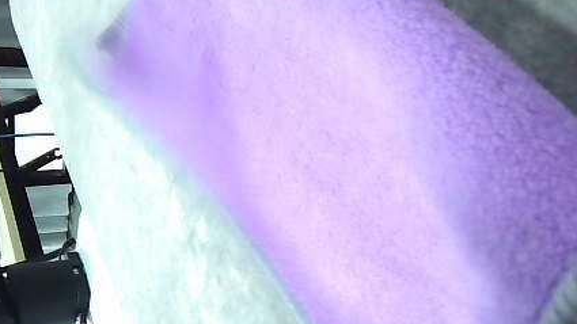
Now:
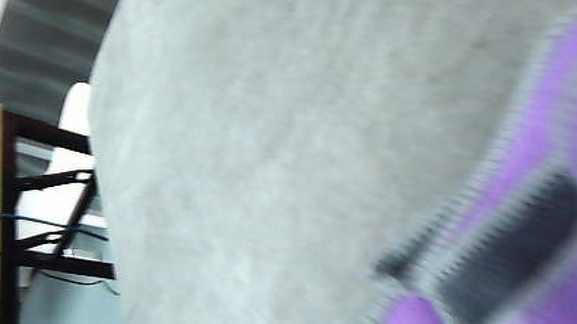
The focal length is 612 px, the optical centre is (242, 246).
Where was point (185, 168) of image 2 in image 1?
[69, 36]
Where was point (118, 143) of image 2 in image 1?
[34, 35]
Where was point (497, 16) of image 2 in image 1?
out of view
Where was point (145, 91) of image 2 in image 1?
out of view
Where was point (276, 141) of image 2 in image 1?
out of view
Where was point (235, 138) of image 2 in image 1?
out of view
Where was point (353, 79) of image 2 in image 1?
out of view
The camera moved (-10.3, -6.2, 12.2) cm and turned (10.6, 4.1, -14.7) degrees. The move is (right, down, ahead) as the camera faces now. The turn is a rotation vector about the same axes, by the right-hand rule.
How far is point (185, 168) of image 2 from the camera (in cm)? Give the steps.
Same point in image 1: (69, 36)
Lens distortion: small
Corrected for the turn = (69, 36) rotated by (-10.6, -4.1, 14.7) degrees = (75, 112)
Disparity in x = 75 - 185 = -110 px
Pixels from centre = 75 - 242 = -167 px
Depth = (focal length × move right - pixels from centre × move ahead) / disparity = (612 × (-10.3) - (-167) × 12.2) / (-110) = (-6303.6 - (-2037.4)) / (-110) = -4266.2 / (-110) = 38.8 cm
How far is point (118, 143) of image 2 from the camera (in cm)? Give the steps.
Same point in image 1: (34, 35)
Lens distortion: small
Corrected for the turn = (34, 35) rotated by (-10.6, -4.1, 14.7) degrees = (42, 102)
Disparity in x = 42 - 118 = -76 px
Pixels from centre = 42 - 242 = -200 px
Depth = (focal length × move right - pixels from centre × move ahead) / disparity = (612 × (-10.3) - (-200) × 12.2) / (-76) = (-6303.6 - (-2440)) / (-76) = -3863.6 / (-76) = 50.8 cm
